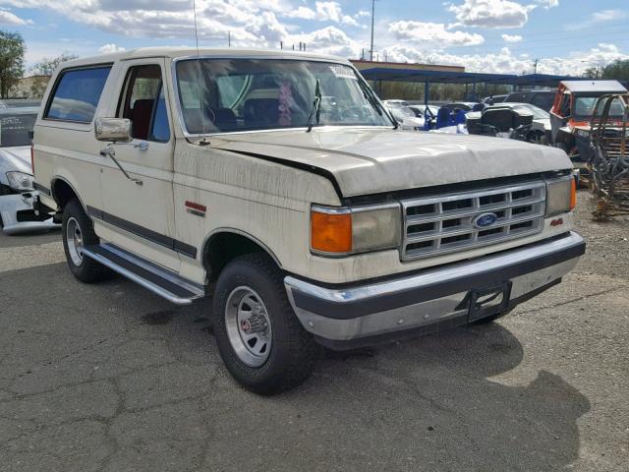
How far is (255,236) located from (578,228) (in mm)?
5845

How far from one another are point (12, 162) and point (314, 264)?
6810 mm

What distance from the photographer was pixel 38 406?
343cm

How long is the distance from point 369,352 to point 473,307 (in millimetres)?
1109

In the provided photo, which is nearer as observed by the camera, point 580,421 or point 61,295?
point 580,421

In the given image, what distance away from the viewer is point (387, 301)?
286 centimetres

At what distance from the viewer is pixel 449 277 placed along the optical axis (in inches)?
120

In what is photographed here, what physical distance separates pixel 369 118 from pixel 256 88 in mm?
982

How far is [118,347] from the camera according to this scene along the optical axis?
14.0 ft

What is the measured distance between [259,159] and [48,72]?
42781 mm

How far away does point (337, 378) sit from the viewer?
3.73m

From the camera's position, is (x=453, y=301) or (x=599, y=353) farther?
(x=599, y=353)

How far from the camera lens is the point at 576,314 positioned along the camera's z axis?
15.5 ft

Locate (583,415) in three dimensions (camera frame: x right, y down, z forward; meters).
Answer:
(1.47, 0.98, 3.25)

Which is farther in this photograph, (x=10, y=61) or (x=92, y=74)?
(x=10, y=61)

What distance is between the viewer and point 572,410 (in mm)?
3299

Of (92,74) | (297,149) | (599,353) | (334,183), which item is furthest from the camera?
(92,74)

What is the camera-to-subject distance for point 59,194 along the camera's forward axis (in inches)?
231

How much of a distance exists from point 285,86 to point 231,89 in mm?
440

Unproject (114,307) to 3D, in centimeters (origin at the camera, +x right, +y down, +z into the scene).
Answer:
(-172, 61, 510)

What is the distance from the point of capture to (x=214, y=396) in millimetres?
3520

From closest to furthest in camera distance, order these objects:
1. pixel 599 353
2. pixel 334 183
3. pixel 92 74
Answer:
1. pixel 334 183
2. pixel 599 353
3. pixel 92 74

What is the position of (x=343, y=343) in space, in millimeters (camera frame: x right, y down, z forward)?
(145, 538, 2965)
